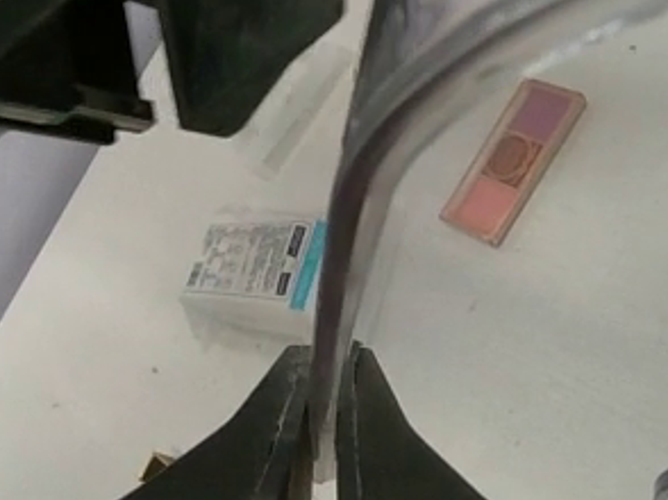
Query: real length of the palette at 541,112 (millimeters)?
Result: It measures roughly 103 millimeters.
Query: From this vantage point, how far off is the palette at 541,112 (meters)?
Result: The palette at 541,112 sits about 0.541 meters away.
